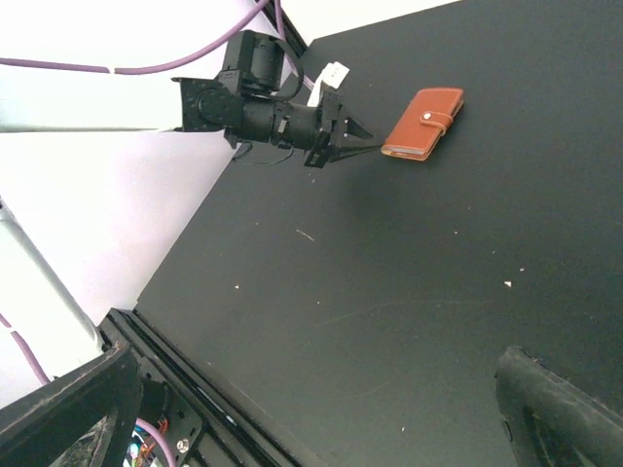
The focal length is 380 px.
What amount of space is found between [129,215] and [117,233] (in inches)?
1.63

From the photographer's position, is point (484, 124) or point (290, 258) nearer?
point (484, 124)

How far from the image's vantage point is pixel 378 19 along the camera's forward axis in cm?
77.3

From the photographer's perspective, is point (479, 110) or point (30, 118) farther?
point (479, 110)

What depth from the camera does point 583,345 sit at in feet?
0.95

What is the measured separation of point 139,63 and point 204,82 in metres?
0.39

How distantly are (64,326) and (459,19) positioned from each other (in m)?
0.69

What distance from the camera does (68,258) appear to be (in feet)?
2.27

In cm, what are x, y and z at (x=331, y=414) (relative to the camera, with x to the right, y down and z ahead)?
(2.4, 18.0, 37.9)

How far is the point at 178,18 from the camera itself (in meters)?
0.74

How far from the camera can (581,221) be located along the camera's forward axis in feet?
1.11

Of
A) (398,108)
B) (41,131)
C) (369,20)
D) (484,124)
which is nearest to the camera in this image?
(41,131)

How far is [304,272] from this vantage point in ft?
1.65

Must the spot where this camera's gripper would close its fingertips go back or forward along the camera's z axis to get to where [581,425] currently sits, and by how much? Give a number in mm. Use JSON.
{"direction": "back", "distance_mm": 31}

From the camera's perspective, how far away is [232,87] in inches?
17.58

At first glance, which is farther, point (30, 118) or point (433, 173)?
point (433, 173)

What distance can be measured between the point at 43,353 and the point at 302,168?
428 mm

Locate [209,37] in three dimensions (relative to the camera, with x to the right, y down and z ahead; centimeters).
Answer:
(-20.4, -41.1, 78.7)

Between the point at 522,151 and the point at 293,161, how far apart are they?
0.36 meters

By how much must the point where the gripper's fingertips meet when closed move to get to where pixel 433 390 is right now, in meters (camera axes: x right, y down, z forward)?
(0.109, 0.105, 0.241)

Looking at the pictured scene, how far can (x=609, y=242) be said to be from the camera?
0.32 metres

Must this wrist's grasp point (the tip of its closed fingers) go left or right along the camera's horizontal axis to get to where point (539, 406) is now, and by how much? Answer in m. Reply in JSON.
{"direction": "right", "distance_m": 0.044}

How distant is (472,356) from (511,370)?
27.6 centimetres

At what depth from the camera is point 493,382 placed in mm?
313

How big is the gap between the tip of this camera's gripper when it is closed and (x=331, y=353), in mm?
337

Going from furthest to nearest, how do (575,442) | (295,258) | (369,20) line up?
(369,20) → (295,258) → (575,442)

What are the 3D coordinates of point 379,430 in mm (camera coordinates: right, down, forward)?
(65, 179, 345)
